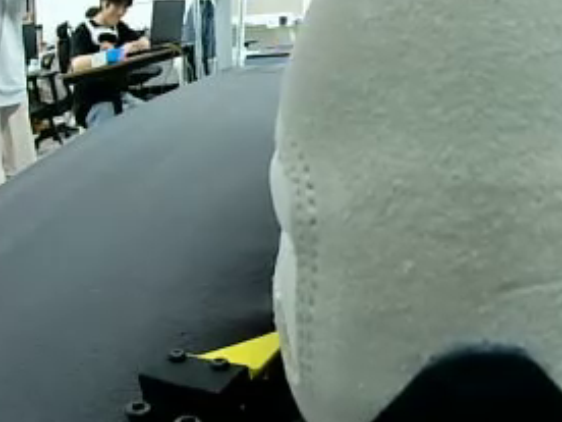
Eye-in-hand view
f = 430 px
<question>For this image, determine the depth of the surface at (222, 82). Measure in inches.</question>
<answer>29.4 inches.</answer>
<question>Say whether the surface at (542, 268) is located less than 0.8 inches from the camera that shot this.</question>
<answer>No.</answer>
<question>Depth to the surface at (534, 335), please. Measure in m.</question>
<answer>0.053 metres.</answer>
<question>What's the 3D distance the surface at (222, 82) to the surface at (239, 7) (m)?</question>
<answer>1.501 metres.</answer>
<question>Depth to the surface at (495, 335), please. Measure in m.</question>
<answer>0.054 metres.</answer>
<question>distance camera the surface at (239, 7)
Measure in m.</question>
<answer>2.021 metres.</answer>
